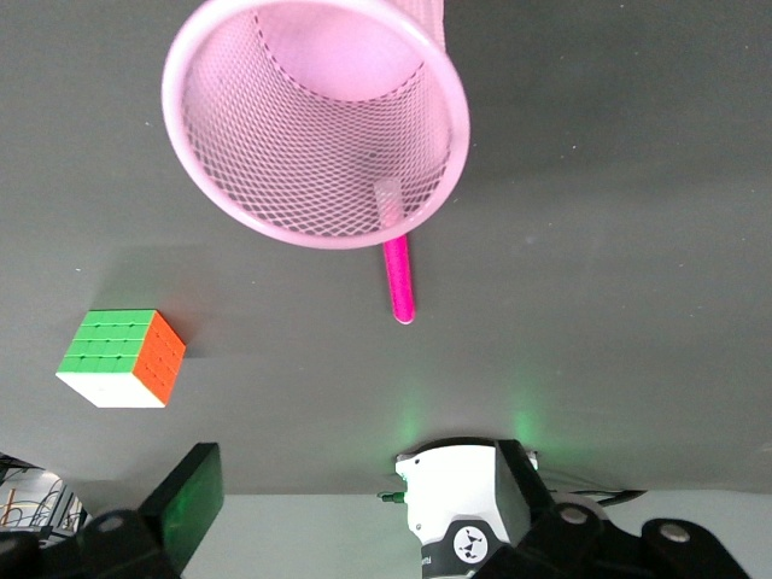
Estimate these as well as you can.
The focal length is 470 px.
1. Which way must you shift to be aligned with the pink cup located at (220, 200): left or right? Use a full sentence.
The lateral correction needed for the pink cup located at (220, 200) is to the left.
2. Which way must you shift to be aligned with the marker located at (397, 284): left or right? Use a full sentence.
The lateral correction needed for the marker located at (397, 284) is to the right.
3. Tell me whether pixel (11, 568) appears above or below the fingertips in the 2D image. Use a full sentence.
In the 2D image, pixel (11, 568) is below the fingertips.
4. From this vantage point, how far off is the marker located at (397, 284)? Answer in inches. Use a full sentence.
The marker located at (397, 284) sits 12.9 inches from the camera.
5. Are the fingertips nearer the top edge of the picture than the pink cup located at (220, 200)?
No.
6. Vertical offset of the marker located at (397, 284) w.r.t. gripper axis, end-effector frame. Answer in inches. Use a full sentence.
In the tool frame, the up-or-down offset from the tool line to the marker located at (397, 284) is 2.2 inches up.
